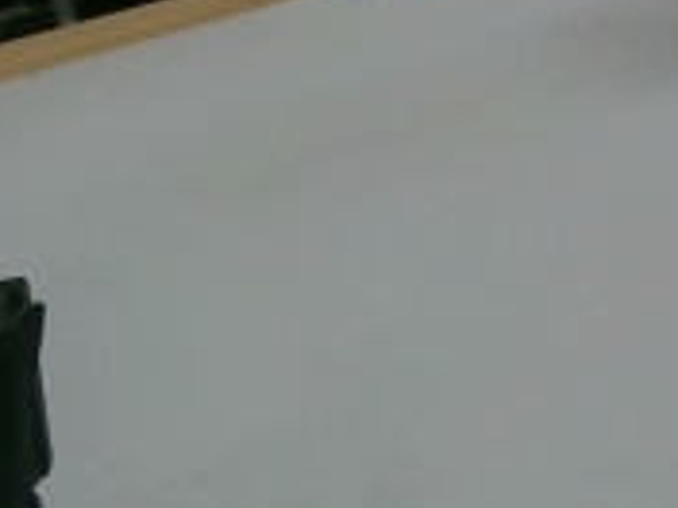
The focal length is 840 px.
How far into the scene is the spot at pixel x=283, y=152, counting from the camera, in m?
Somewhere near 0.330 meters.
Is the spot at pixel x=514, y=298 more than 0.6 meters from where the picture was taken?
No.
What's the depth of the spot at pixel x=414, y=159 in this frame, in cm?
31.8 centimeters or so.
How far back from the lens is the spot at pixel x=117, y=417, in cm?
The depth is 23.0 centimeters.
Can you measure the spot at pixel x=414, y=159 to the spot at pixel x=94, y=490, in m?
Roughly 0.169 meters.
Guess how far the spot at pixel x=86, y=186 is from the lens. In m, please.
It's about 0.324 meters away.
